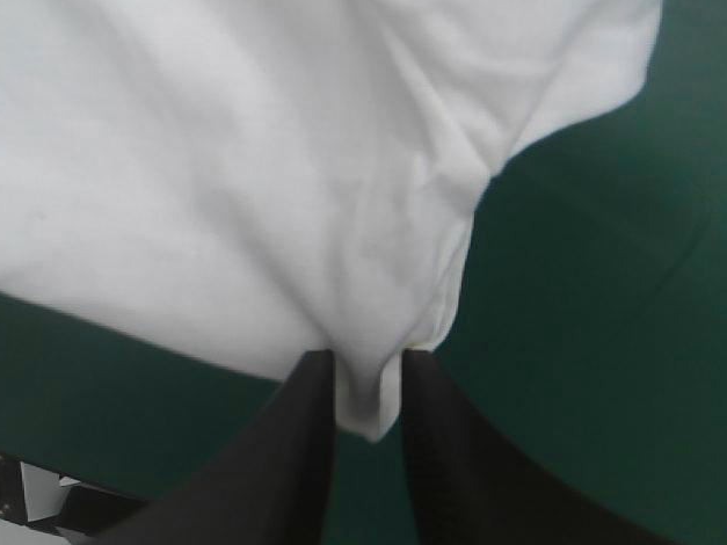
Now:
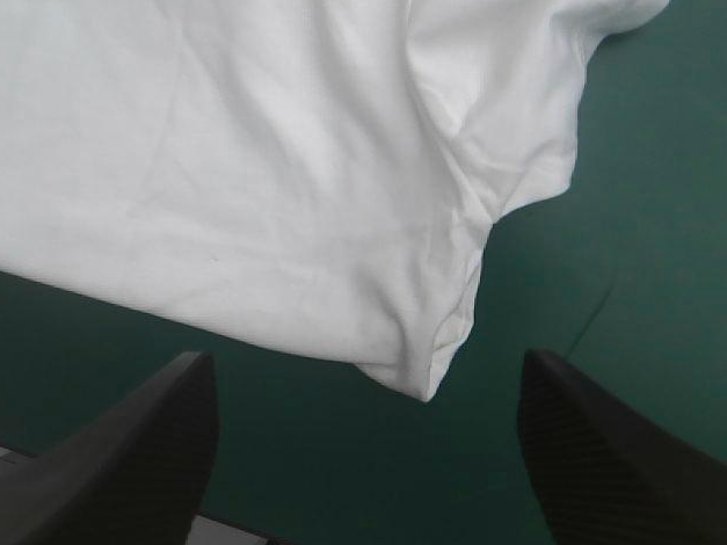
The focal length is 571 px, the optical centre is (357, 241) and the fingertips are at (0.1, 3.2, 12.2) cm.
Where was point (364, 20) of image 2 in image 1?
out of view
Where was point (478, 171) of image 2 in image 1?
[460, 78]
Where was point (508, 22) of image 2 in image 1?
out of view
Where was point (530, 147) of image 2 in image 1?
[568, 18]
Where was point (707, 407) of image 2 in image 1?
out of view
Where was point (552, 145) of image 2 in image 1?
[611, 5]
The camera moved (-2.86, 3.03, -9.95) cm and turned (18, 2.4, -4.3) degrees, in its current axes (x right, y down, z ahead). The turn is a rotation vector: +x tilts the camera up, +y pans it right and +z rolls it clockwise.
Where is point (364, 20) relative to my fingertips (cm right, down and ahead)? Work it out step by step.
Same point in image 1: out of view, so can't triangulate
Depth by eye ≈ 22.3 cm
Right of the camera = (x - centre x) × depth / focal length = (364 - 357) × 22.3 / 571 = 0.3 cm
Down from the camera = (y - centre y) × depth / focal length = (20 - 241) × 22.3 / 571 = -8.6 cm
Offset = (right, down, depth) - fingertips = (0.3, -8.6, 22.3) - (0.1, 3.2, 12.2) = (0.2, -11.8, 10.1) cm
If I closed now, would that point be between the fingertips? no
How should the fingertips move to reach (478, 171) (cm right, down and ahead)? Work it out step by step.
Same point in image 1: (460, 78)
Lens distortion: small
With the camera's turn undone = (460, 78) rotated by (-18, -2.4, 4.3) degrees = (437, 269)
Shift in y = 269 - 171 = 98 px
Pixels from centre = 269 - 241 = 28 px
Depth = (focal length × move down - pixels from centre × move ahead) / shift = (571 × 3.03 - 28 × (-9.95)) / 98 = (1730.13 - (-278.6)) / 98 = 2008.73 / 98 = 20.5 cm
Right of the camera = (x - centre x) × depth / focal length = (478 - 357) × 20.5 / 571 = 4.3 cm
Down from the camera = (y - centre y) × depth / focal length = (171 - 241) × 20.5 / 571 = -2.5 cm
Offset = (right, down, depth) - fingertips = (4.3, -2.5, 20.5) - (0.1, 3.2, 12.2) = (4.2, -5.7, 8.3) cm
If I closed now, would that point be between the fingertips? no
